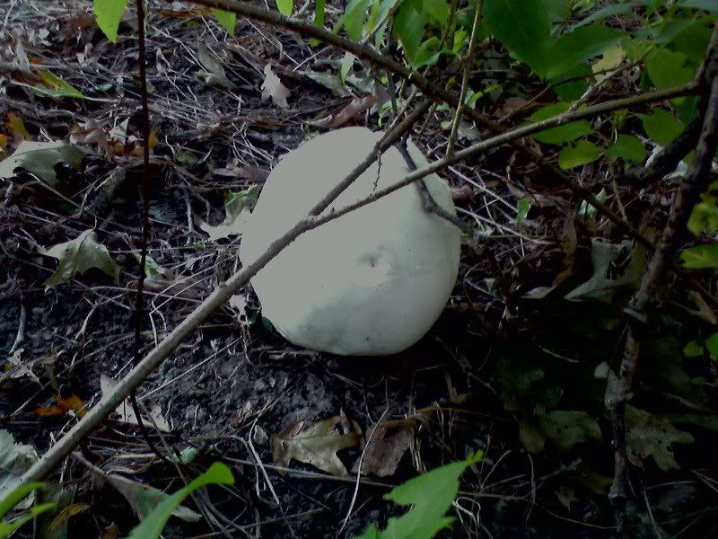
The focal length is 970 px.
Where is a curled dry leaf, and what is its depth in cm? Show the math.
Pixel: (141, 495)
Edge pixels: (78, 459), (196, 521)
Span in pixels = √((196 − 78)² + (521 − 459)²) = 133 px
Physical span ≈ 13.6 cm
Distance from the camera = focal length × physical span / span in pixels = 970 × 13.6 / 133 = 99.2 cm
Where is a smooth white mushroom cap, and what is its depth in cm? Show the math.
Pixel: (353, 251)
Edge pixels: (311, 140), (390, 352)
Span in pixels = √((390 − 311)² + (352 − 140)²) = 226 px
Physical span ≈ 24.9 cm
Distance from the camera = focal length × physical span / span in pixels = 970 × 24.9 / 226 = 106.9 cm
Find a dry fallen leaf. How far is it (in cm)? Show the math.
Pixel: (316, 443)
Edge pixels: (272, 449), (362, 437)
Span in pixels = √((362 − 272)² + (449 − 437)²) = 91 px
Physical span ≈ 10.0 cm
Distance from the camera = focal length × physical span / span in pixels = 970 × 10.0 / 91 = 106.6 cm
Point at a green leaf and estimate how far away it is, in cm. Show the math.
Pixel: (609, 271)
Edge pixels: (569, 299), (641, 246)
Span in pixels = √((641 − 569)² + (299 − 246)²) = 89 px
Physical span ≈ 9.9 cm
Distance from the camera = focal length × physical span / span in pixels = 970 × 9.9 / 89 = 107.9 cm
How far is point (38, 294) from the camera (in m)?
1.201
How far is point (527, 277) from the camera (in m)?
1.184
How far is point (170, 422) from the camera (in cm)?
108.6
